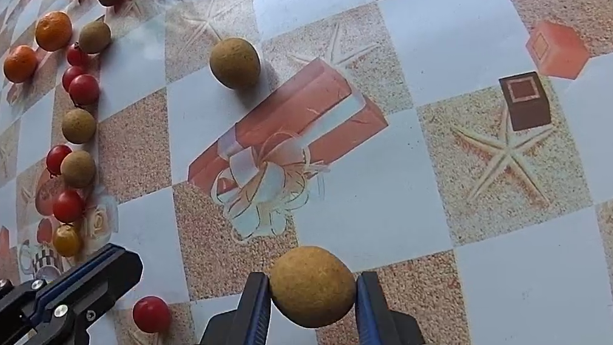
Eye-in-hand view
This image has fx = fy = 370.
Any idea how wide the round tan fruit is, in m?
0.025 meters.

which of the round tan fruit and the red cherry tomato does the camera see from farther away
The red cherry tomato.

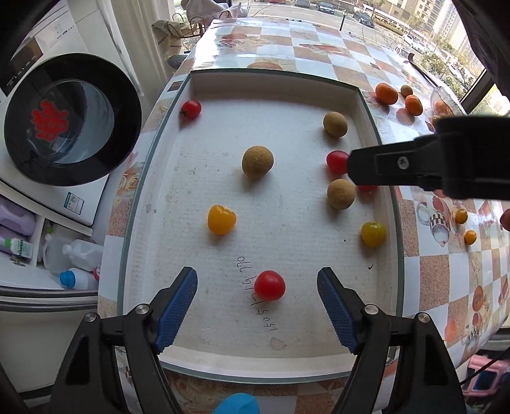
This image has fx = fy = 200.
Any idea how wide the red cherry tomato is, in m?
0.022 meters.

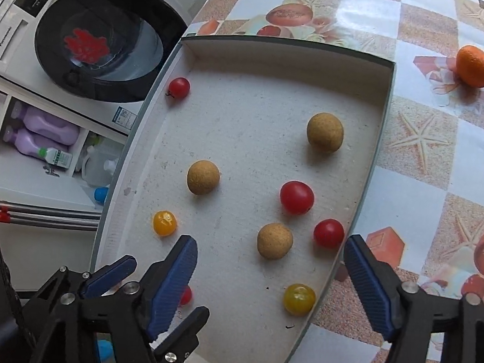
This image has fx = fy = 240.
Any idea how wide the brown longan is, in m?
0.024 meters.

